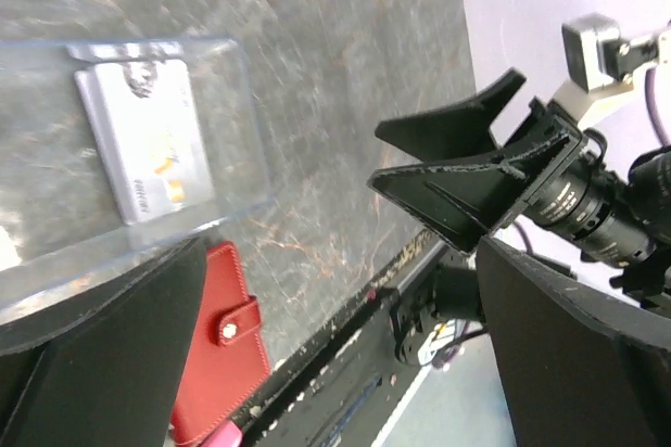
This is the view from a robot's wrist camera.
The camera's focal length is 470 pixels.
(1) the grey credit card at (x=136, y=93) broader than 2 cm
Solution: Yes.
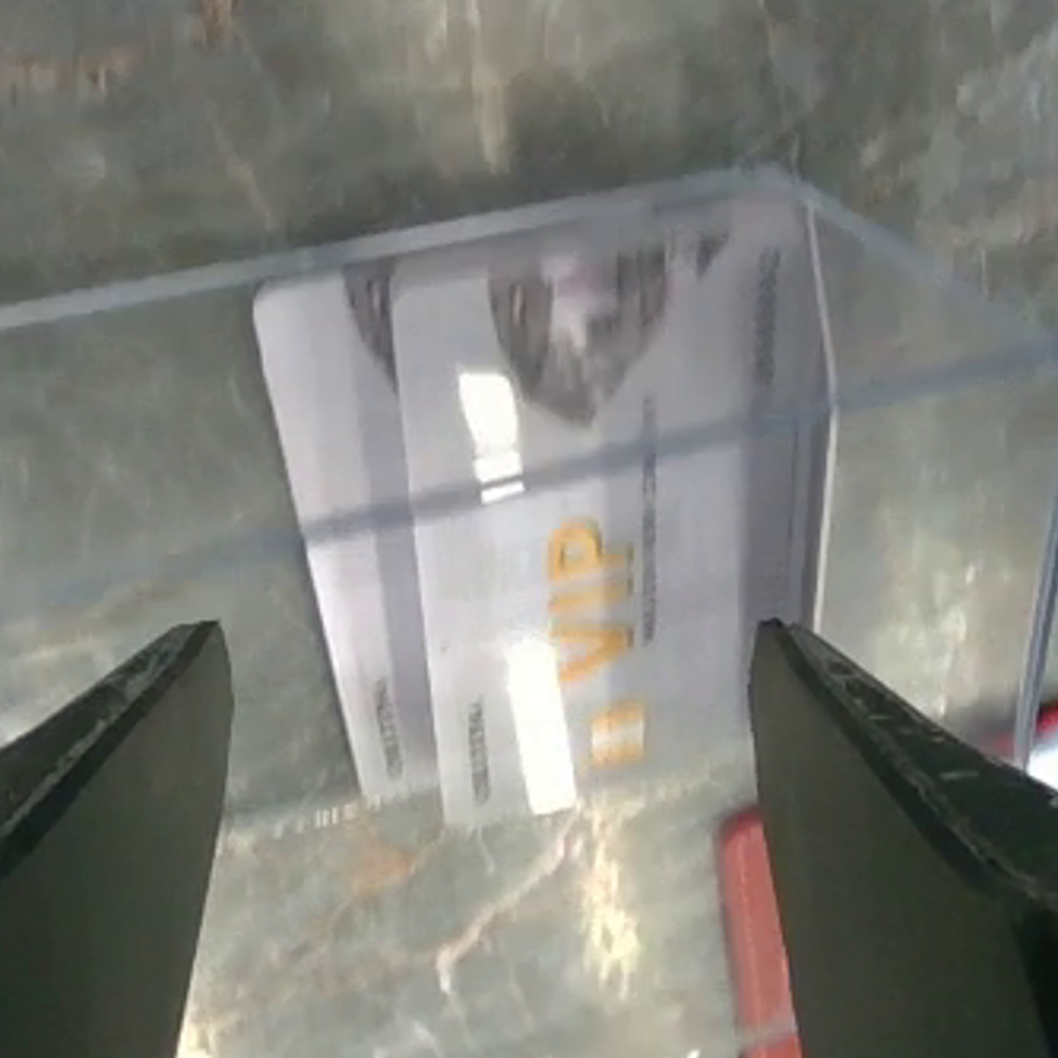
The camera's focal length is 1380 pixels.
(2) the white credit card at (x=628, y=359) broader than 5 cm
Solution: Yes.
